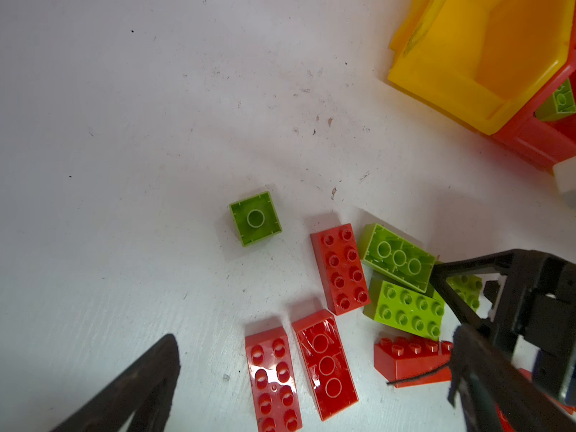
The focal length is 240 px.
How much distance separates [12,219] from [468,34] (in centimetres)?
45.6

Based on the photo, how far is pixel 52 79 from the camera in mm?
187

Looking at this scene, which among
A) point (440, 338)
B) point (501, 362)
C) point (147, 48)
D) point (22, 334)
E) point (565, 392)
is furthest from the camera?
point (440, 338)

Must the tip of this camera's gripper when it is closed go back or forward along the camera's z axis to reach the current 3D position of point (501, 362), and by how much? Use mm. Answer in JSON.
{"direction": "back", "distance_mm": 32}

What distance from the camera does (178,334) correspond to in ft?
0.614

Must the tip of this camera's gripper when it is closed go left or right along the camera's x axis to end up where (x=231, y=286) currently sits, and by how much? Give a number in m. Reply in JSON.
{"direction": "left", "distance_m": 0.047}

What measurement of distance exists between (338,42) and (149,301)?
0.903 feet

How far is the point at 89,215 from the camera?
0.602 feet

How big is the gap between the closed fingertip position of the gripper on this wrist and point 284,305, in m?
0.111

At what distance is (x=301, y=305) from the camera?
20.7 centimetres

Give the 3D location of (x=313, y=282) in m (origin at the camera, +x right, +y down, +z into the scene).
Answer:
(0.022, 0.054, 0.211)

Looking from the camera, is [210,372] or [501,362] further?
[210,372]

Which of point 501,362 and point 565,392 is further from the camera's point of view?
point 565,392

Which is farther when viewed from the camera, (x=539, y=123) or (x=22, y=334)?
(x=539, y=123)

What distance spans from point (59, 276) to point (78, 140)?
0.308 feet

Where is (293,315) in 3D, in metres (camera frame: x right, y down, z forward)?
(0.005, 0.078, 0.205)

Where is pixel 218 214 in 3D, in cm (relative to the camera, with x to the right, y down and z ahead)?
(-5.7, -0.1, 20.1)

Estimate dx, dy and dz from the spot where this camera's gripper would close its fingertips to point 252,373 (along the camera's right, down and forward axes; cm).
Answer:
(-2.7, 5.6, 8.1)

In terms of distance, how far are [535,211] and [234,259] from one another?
0.335m

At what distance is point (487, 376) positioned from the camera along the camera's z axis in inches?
2.49

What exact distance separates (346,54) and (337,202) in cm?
14.1

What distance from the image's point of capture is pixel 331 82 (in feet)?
0.761

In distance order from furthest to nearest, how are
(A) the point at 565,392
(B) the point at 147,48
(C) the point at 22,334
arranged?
1. (B) the point at 147,48
2. (C) the point at 22,334
3. (A) the point at 565,392

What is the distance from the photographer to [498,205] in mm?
256

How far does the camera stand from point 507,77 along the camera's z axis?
8.88 inches

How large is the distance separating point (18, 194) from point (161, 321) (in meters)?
0.130

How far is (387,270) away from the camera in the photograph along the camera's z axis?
20.1 cm
